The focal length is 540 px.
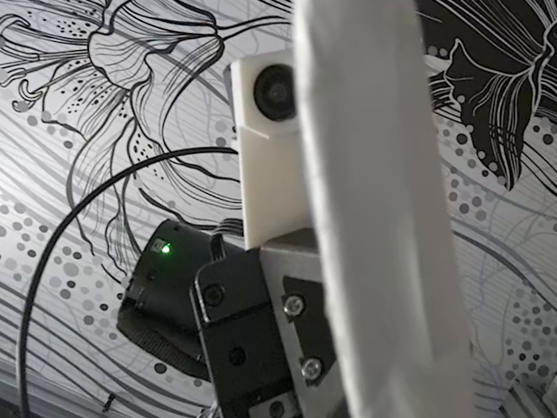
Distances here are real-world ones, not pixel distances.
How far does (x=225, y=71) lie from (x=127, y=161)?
0.539 feet

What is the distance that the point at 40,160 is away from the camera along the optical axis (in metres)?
0.737

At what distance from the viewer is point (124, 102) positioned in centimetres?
72.0

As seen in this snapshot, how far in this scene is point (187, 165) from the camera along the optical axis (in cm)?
73.7

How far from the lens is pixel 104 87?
0.716 m

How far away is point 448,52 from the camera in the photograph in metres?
0.695

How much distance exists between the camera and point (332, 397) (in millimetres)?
192

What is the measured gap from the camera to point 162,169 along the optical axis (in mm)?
739

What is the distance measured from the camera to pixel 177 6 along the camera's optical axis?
0.691 metres

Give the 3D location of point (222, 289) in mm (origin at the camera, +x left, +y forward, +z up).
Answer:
(19, 215, -27)

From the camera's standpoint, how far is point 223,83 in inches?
28.04

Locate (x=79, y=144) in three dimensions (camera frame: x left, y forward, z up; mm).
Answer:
(240, 733, 79)

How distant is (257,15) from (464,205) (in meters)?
0.373

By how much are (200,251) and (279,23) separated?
0.472 metres

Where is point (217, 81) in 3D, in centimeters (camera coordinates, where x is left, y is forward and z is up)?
(7.2, 71.2, 15.5)

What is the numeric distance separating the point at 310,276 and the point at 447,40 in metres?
0.588

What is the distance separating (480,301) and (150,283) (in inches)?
24.11

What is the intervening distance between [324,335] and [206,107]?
1.829 ft
